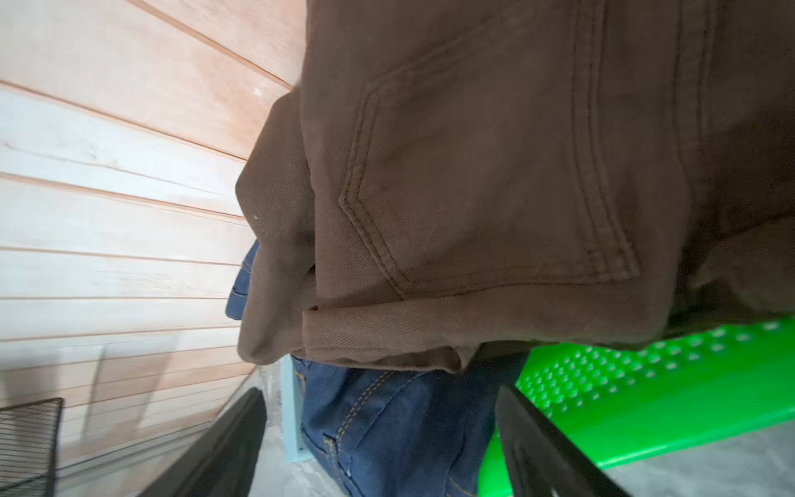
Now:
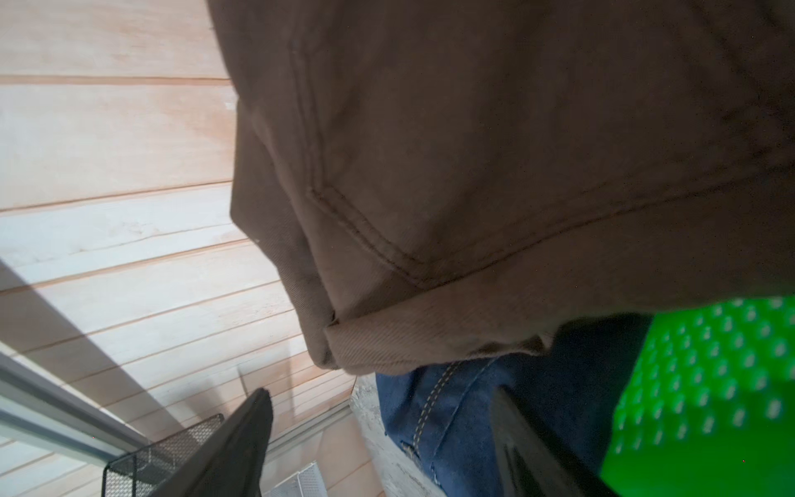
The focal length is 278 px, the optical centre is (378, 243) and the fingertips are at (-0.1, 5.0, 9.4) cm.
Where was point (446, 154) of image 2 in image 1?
[450, 215]
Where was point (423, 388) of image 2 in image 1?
[356, 389]
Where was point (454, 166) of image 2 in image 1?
[453, 224]
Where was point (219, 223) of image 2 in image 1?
[185, 184]
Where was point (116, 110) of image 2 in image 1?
[152, 42]
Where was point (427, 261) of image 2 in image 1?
[412, 280]
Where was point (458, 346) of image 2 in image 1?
[430, 340]
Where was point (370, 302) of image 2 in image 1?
[359, 298]
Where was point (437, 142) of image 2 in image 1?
[447, 205]
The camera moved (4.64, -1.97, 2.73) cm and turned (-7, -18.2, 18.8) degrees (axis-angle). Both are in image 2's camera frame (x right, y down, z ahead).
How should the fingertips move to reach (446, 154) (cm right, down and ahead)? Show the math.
Match in image 1: (450, 215)
Lens distortion: small
With the camera's turn undone = (450, 215) rotated by (7, 18.2, -18.8) degrees = (536, 132)
Shift in x = 536 - 446 = 90 px
Pixels from centre = 536 - 378 = 158 px
Depth = (focal length · move right - pixels from centre · move ahead) / shift = (278 · 4.64 - 158 · 2.73) / 90 = (1289.92 - 431.34) / 90 = 858.58 / 90 = 9.5 cm
Right of the camera ≈ 2.3 cm
Down from the camera ≈ -2.9 cm
From the fingertips = (right, down, depth) - fingertips = (2.3, -2.9, 9.5) - (-0.1, 5.0, 9.4) = (2.4, -7.9, 0.1) cm
If I closed now, would that point be between the fingertips? no
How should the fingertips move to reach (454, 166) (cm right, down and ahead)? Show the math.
Match in image 1: (453, 224)
Lens distortion: small
With the camera's turn undone = (453, 224) rotated by (7, 18.2, -18.8) degrees = (543, 141)
Shift in x = 543 - 454 = 89 px
Pixels from centre = 543 - 378 = 165 px
Depth = (focal length · move right - pixels from centre · move ahead) / shift = (278 · 4.64 - 165 · 2.73) / 89 = (1289.92 - 450.45) / 89 = 839.47 / 89 = 9.4 cm
Right of the camera = (x - centre x) · depth / focal length = (454 - 378) · 9.4 / 278 = 2.6 cm
Down from the camera = (y - centre y) · depth / focal length = (166 - 243) · 9.4 / 278 = -2.6 cm
From the fingertips = (right, down, depth) - fingertips = (2.6, -2.6, 9.4) - (-0.1, 5.0, 9.4) = (2.7, -7.6, 0.0) cm
If I closed now, would that point be between the fingertips? no
